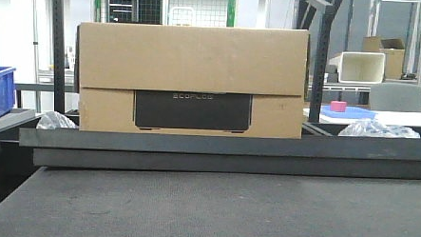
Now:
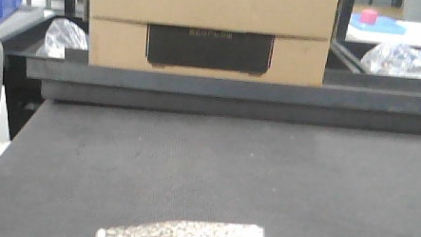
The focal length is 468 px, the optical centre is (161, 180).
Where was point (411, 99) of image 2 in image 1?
[387, 145]
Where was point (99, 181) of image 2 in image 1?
[91, 222]
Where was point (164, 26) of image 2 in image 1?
[150, 91]
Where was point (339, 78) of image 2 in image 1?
[317, 137]
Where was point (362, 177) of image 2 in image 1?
[352, 210]
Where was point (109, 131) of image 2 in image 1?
[100, 187]
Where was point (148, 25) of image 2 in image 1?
[134, 91]
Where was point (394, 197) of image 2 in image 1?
[387, 223]
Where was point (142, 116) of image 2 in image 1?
[131, 175]
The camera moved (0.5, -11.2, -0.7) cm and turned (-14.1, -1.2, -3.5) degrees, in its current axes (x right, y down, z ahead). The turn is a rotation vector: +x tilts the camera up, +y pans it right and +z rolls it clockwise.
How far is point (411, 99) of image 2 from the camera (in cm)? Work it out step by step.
Match in image 1: (387, 145)
Lens distortion: small
Corrected for the turn = (387, 145) rotated by (14.1, 1.2, 3.5) degrees = (416, 39)
Shift in y = 39 - 99 = -60 px
Pixels from centre = 39 - 180 = -141 px
Depth = (focal length × move down - pixels from centre × move ahead) / shift = (468 × (-11.2) - (-141) × (-0.7)) / (-60) = (-5241.6 - 98.7) / (-60) = -5340.3 / (-60) = 89.0 cm
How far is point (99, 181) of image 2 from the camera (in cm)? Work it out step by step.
Match in image 1: (91, 222)
Lens distortion: small
Corrected for the turn = (91, 222) rotated by (14.1, 1.2, 3.5) degrees = (102, 102)
Shift in y = 102 - 181 = -79 px
Pixels from centre = 102 - 180 = -78 px
Depth = (focal length × move down - pixels from centre × move ahead) / shift = (468 × (-11.2) - (-78) × (-0.7)) / (-79) = (-5241.6 - 54.6) / (-79) = -5296.2 / (-79) = 67.0 cm
